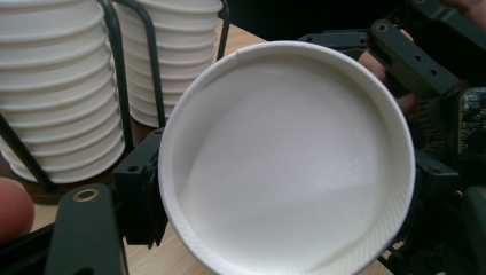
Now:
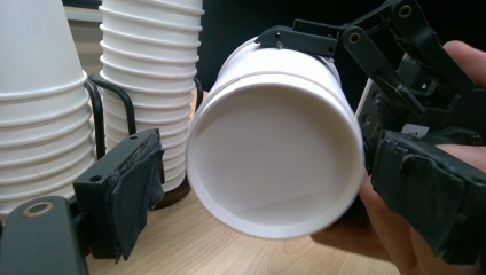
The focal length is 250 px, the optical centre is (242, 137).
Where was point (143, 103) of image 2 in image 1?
[165, 24]
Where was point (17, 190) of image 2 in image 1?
[40, 118]
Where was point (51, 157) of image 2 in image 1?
[69, 83]
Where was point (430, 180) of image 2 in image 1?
on the gripper
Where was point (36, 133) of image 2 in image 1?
[50, 53]
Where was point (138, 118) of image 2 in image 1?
[159, 43]
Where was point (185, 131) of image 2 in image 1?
[207, 62]
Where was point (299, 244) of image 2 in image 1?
hidden
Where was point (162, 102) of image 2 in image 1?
[185, 24]
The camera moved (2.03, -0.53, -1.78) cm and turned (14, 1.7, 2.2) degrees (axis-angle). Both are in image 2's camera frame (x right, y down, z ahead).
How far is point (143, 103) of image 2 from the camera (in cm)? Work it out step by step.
Same point in image 1: (165, 24)
Lens distortion: small
With the camera's turn undone = (165, 24) rotated by (-14, -1.7, -2.2) degrees = (160, 94)
Parallax in x = 160 - 143 = 17 px
Pixels from centre = 160 - 242 = -82 px
Depth = (focal length * move right - pixels from centre * move ahead) / parallax = (250 * 2.03 - (-82) * (-1.78)) / 17 = (507.5 - 145.96) / 17 = 361.54 / 17 = 21.3 cm
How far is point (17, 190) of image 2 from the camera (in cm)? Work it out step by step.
Same point in image 1: (40, 118)
Lens distortion: small
With the camera's turn undone = (40, 118) rotated by (-14, -1.7, -2.2) degrees = (25, 188)
Parallax in x = 25 - 17 = 8 px, too small to triangulate
Depth by eye ~ 15.9 cm
